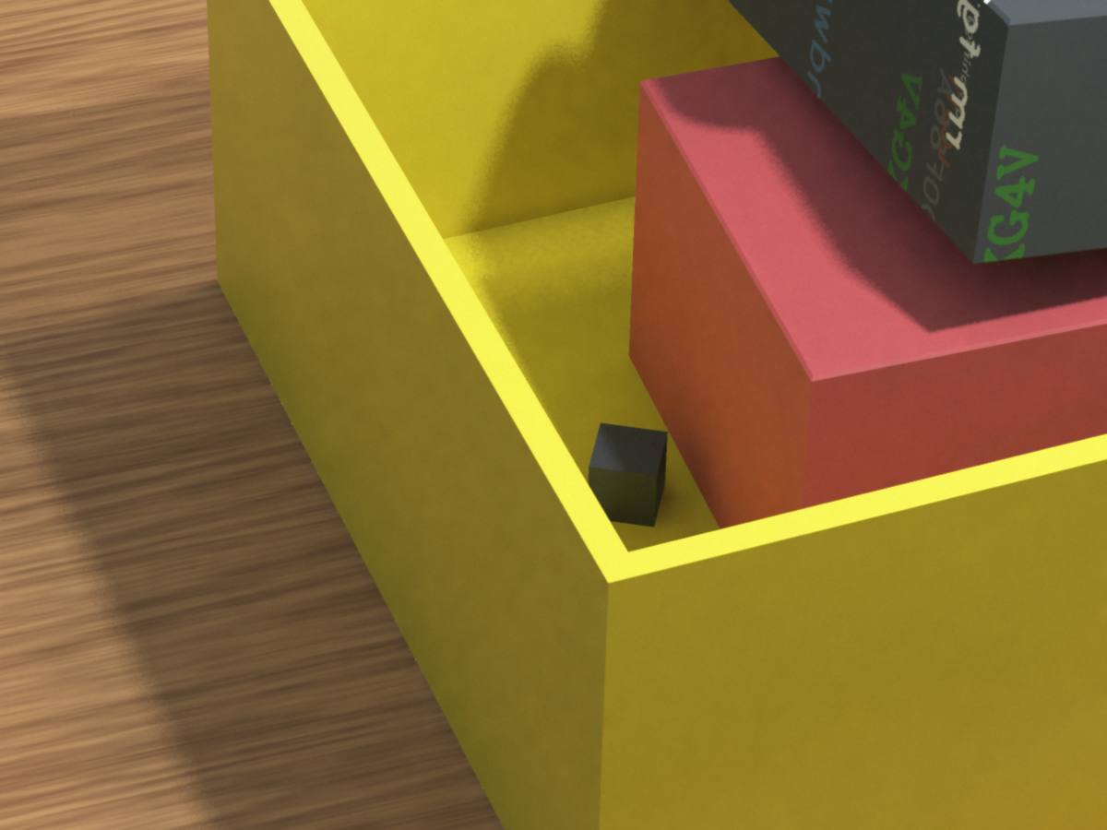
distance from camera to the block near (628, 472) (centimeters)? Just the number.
103.7
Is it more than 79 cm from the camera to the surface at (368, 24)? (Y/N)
Y
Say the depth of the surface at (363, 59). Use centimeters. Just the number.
108.4
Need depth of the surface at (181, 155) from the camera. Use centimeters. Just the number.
116.1
